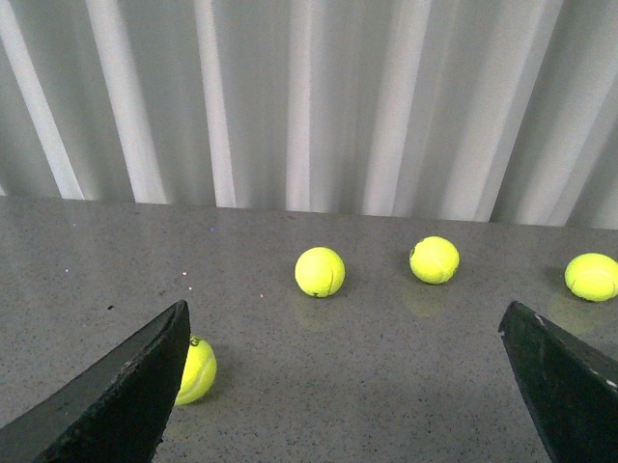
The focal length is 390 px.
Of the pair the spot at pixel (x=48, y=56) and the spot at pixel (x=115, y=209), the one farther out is the spot at pixel (x=115, y=209).
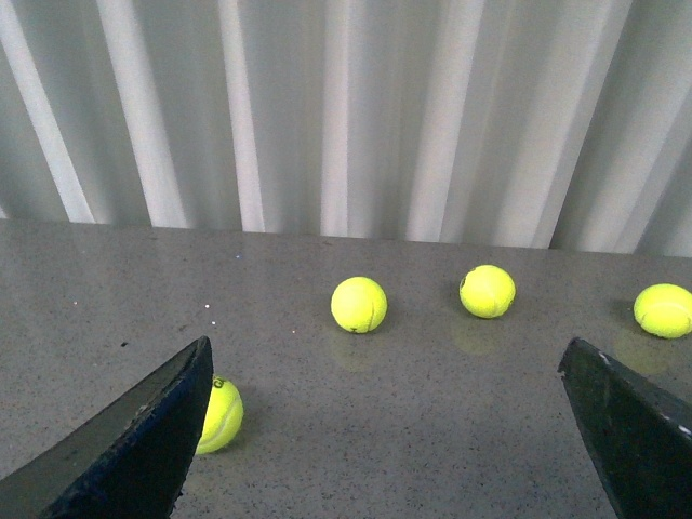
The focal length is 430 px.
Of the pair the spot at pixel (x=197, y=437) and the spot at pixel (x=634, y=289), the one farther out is the spot at pixel (x=634, y=289).
